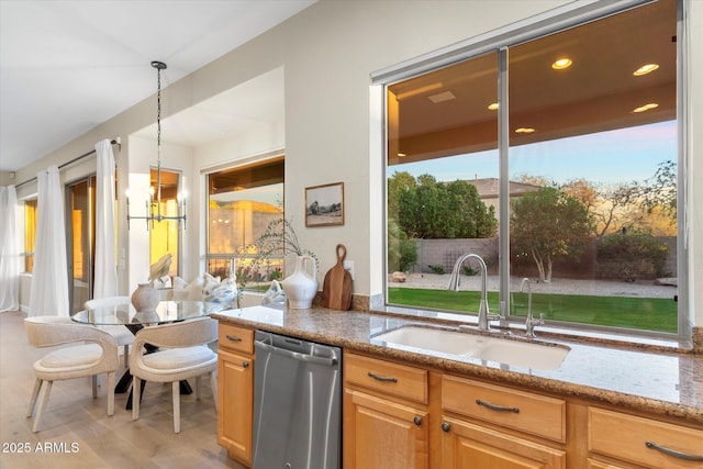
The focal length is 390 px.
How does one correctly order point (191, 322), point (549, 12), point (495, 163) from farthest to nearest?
1. point (191, 322)
2. point (495, 163)
3. point (549, 12)

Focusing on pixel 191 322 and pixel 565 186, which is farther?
pixel 191 322

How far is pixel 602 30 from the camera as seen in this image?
184 centimetres

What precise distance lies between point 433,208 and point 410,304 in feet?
2.07

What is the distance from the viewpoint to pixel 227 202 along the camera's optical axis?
16.8ft

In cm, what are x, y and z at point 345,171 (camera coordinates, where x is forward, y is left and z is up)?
(258, 4, 41)

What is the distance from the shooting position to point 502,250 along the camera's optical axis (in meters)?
2.14

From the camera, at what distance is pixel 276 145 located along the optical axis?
171 inches

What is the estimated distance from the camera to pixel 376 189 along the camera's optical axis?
2502 millimetres

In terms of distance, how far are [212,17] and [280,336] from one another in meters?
2.32

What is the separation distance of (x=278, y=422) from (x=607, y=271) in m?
1.76

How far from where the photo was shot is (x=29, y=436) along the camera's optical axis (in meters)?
2.73

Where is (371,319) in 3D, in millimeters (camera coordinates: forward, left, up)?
(2236, -116, -481)

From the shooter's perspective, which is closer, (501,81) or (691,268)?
(691,268)

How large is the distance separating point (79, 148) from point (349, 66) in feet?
17.1

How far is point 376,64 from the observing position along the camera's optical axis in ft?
7.91

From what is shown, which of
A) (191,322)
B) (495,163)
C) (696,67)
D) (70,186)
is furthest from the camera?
(70,186)

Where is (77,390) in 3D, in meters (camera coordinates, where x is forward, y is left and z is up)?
(3.60, 2.51, -1.43)

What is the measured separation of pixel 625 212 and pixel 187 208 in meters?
5.03

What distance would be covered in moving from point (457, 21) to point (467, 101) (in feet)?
1.39

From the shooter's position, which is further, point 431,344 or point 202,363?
point 202,363

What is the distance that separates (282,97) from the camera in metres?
3.60

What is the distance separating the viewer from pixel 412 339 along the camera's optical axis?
2055mm
